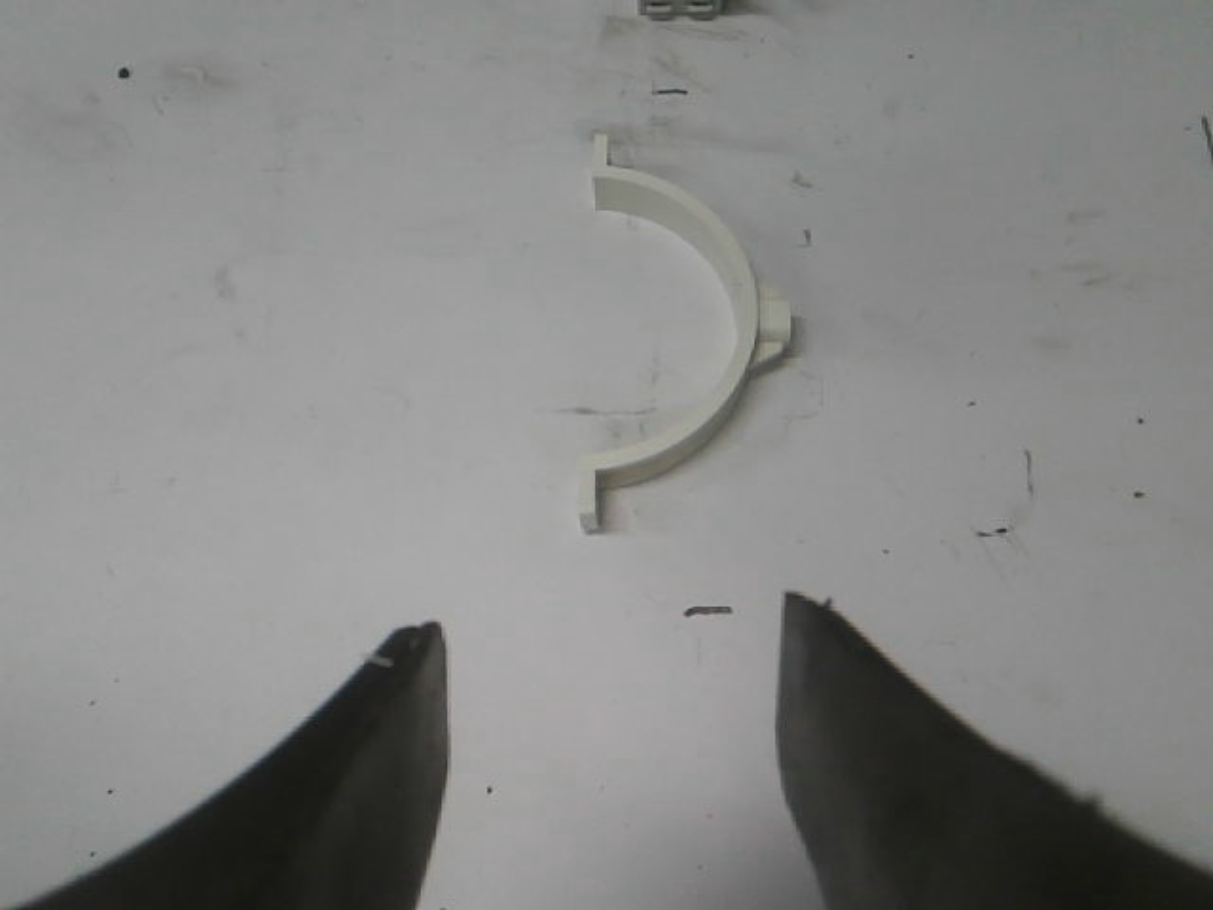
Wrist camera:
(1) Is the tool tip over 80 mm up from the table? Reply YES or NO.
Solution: YES
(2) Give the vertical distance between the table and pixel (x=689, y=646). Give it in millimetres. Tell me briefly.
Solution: Relative to the table, the height of pixel (x=689, y=646) is 0 mm.
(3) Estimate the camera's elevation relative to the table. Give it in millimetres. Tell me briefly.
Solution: The lens's height over the table is 307 mm.
